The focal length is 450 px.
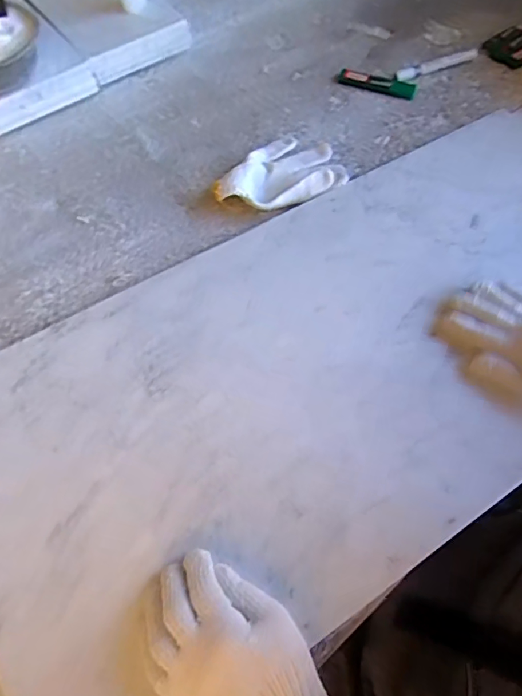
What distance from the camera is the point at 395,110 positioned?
0.651 meters

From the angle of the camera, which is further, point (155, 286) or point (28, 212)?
point (28, 212)

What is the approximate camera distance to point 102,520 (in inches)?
16.56

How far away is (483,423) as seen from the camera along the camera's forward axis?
417mm

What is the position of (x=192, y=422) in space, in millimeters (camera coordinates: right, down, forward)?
(-62, 76, 455)

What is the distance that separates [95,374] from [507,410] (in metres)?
0.415

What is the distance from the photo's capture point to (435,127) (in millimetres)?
631

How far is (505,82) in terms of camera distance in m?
0.649

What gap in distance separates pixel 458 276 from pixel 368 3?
56.3 cm

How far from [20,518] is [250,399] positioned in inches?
8.84

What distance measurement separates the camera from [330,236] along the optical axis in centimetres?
53.5

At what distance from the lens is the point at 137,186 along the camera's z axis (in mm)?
632

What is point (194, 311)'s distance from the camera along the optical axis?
1.693 feet

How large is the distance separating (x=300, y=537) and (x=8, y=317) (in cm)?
40.2

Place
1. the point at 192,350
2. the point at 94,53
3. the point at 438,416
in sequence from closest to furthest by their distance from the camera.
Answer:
the point at 438,416 < the point at 192,350 < the point at 94,53

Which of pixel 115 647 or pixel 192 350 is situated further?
pixel 192 350

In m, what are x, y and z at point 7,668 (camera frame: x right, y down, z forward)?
(-0.196, 0.256, 0.379)

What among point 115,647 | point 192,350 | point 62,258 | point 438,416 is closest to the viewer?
point 115,647

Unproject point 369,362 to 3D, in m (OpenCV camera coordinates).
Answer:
(0.117, 0.017, 0.464)

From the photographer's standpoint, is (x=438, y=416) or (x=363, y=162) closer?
(x=438, y=416)

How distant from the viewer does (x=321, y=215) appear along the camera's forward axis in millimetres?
551

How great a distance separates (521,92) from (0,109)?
0.710 meters

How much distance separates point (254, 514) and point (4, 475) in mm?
232
